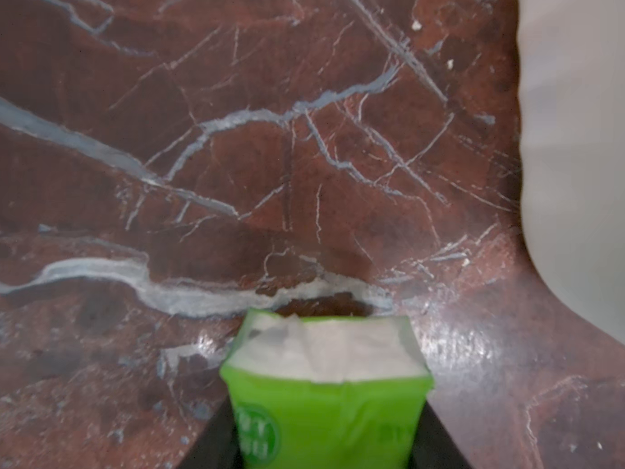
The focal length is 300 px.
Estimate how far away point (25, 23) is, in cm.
8.7
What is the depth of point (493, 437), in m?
0.115
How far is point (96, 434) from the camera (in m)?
0.102
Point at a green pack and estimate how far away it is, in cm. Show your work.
Position in the image: (305, 450)
Opposite edges: (230, 396), (425, 396)
Size in the image = 425 - 230 = 195 px
Physical size ≈ 4.3 cm
Depth = focal length × physical size / size in the image = 300 × 4.3 / 195 = 6.6 cm
